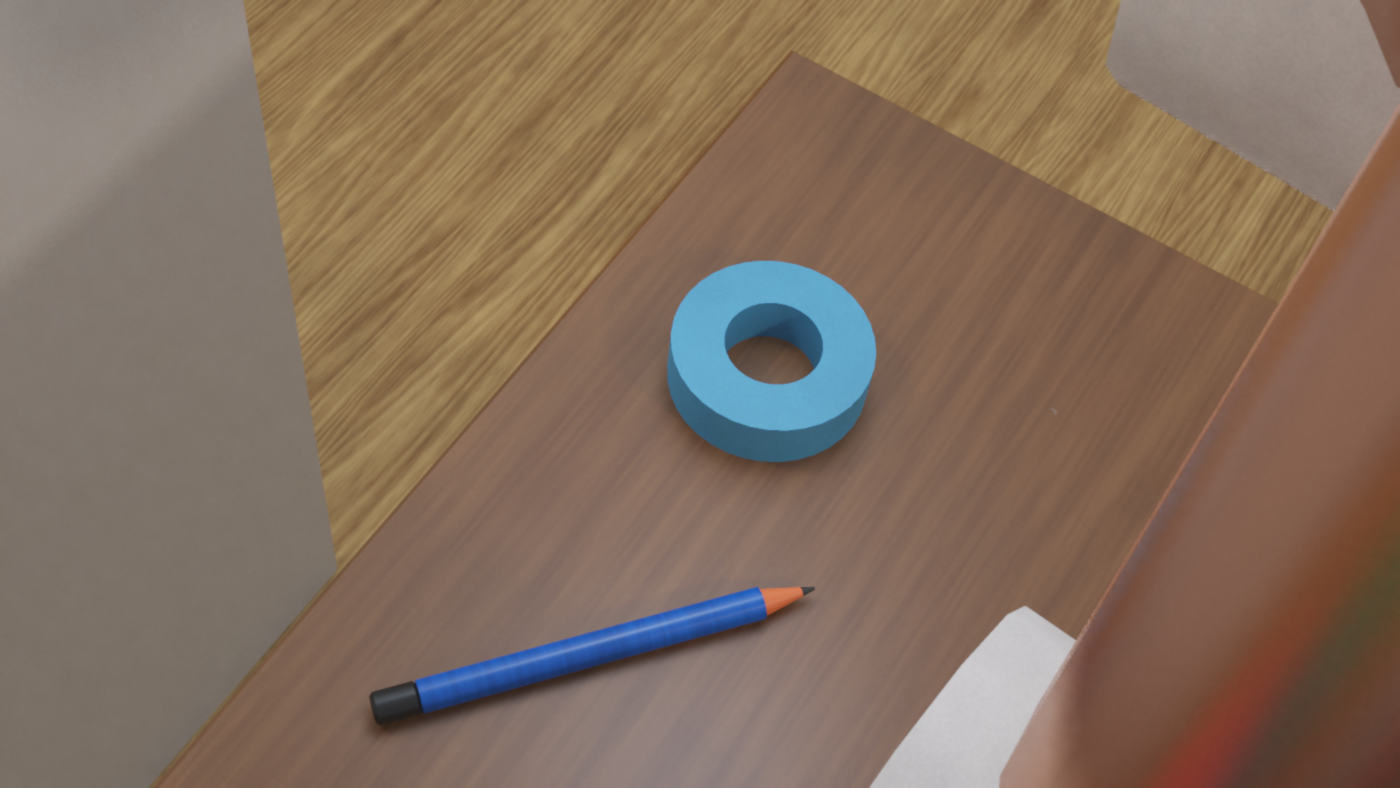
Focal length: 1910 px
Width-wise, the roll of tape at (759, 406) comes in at 0.065 metres.
